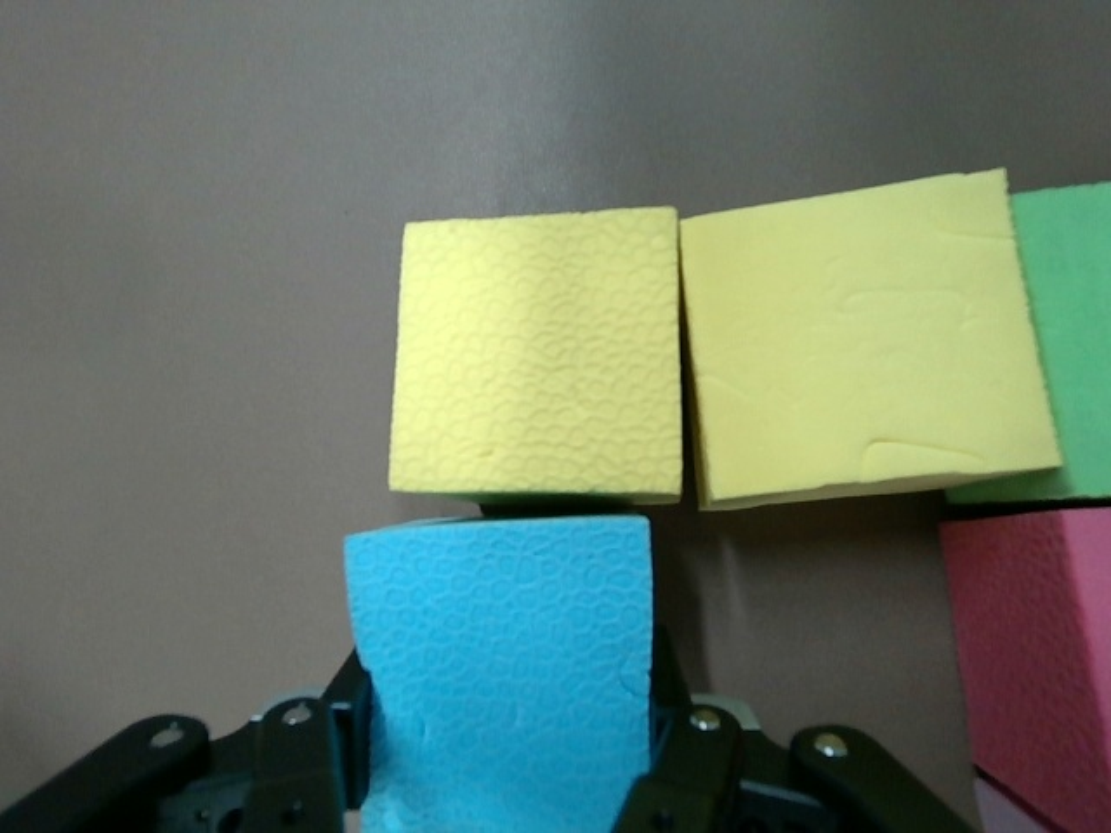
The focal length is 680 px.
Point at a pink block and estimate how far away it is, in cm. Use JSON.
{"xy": [1028, 573], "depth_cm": 13.1}
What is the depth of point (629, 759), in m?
0.122
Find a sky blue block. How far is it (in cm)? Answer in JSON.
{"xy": [504, 632], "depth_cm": 12.7}
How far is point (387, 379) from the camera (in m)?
0.210
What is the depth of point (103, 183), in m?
0.242
